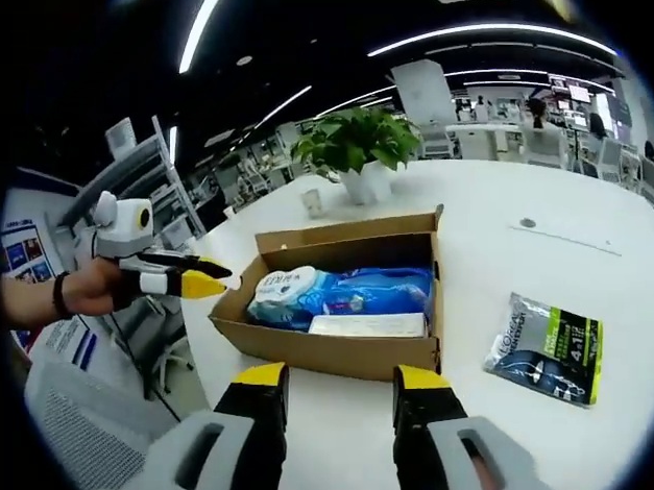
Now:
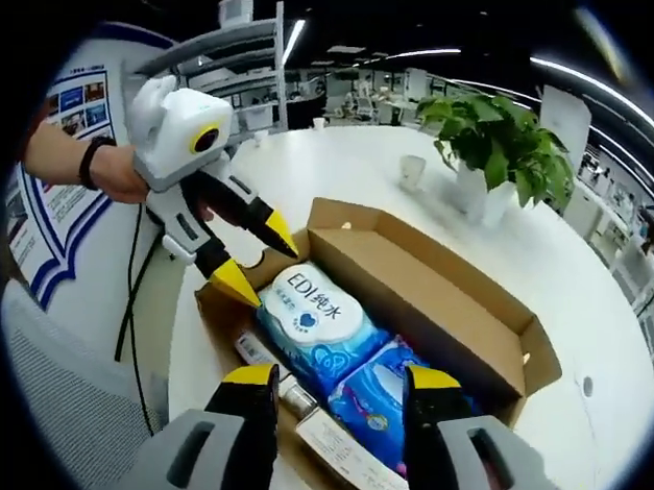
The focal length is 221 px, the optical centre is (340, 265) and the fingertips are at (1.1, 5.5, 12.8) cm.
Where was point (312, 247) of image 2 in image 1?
[269, 264]
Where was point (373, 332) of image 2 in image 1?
[327, 274]
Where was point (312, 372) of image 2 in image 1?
[304, 314]
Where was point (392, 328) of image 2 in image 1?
[339, 270]
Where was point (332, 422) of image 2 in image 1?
[328, 316]
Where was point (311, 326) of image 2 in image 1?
[288, 289]
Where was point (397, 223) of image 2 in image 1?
[315, 229]
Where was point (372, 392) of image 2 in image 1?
[343, 290]
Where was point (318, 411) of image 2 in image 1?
[317, 317]
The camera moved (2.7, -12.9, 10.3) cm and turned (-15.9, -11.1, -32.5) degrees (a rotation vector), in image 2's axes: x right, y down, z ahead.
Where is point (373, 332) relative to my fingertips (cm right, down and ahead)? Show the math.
In image 1: (327, 274)
Lens distortion: small
Corrected for the turn = (327, 274) rotated by (15.9, 11.1, 32.5) degrees = (383, 218)
Shift in y = 218 - 332 = -114 px
Pixels from centre = 218 - 265 = -47 px
Depth = (focal length * move down - pixels from centre * move ahead) / shift = (221 * (-12.9) - (-47) * 10.3) / (-114) = (-2850.9 - (-484.1)) / (-114) = -2366.8 / (-114) = 20.8 cm
Right of the camera ~ 3.2 cm
Down from the camera ~ 6.5 cm
Offset = (right, down, depth) - fingertips = (3.2, 6.5, 20.8) - (1.1, 5.5, 12.8) = (2.1, 1.0, 8.0) cm
Would the fingertips close on that exact spot? no
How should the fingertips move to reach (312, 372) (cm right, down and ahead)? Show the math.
In image 1: (304, 314)
Lens distortion: too large to triangulate
Estimated depth ~ 18.3 cm
Right of the camera ~ -2.6 cm
Down from the camera ~ 9.8 cm
Offset = (right, down, depth) - fingertips = (-2.6, 9.8, 18.3) - (1.1, 5.5, 12.8) = (-3.7, 4.3, 5.5) cm
Would the fingertips close on that exact spot? no
